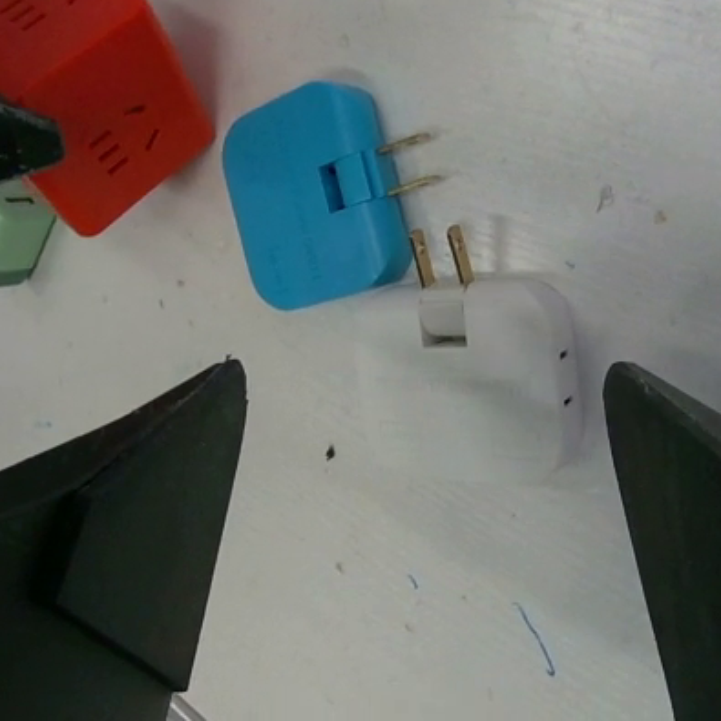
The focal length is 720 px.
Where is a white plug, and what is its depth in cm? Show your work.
Position in the image: (471, 397)
Opposite edges: (470, 261), (470, 479)
Apparent size = 479 - 261 = 218 px
Physical size ≈ 6.2 cm
Depth = focal length · physical size / apparent size = 720 · 6.2 / 218 = 20.5 cm
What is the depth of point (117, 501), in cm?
9.0
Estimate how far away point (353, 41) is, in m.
0.22
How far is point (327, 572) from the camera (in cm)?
26.0
